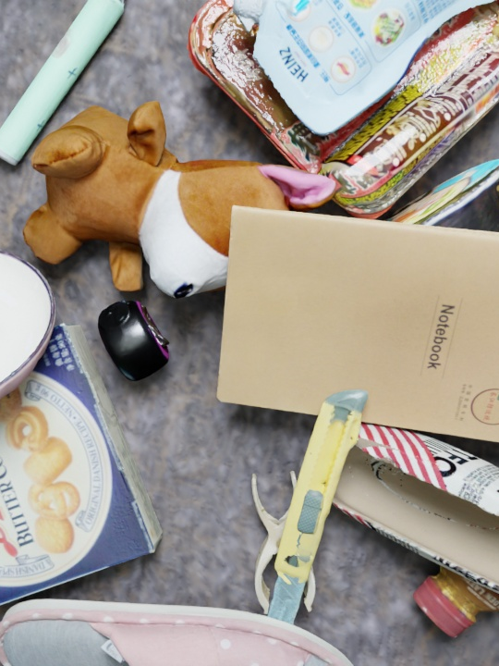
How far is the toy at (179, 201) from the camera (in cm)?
58.4
